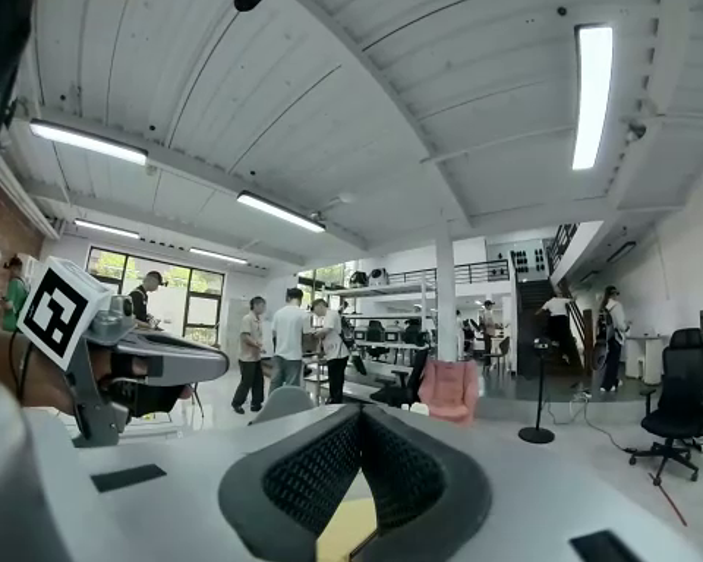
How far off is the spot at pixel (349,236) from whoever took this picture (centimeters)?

approx. 391.1 cm

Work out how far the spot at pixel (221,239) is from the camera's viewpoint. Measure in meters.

approx. 4.156 m

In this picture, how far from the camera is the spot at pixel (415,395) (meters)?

approx. 2.135 m

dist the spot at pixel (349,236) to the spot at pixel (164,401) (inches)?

approx. 151.8 in

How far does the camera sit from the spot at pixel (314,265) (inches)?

approx. 204.8 in

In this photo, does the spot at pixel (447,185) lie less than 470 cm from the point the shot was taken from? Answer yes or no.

yes

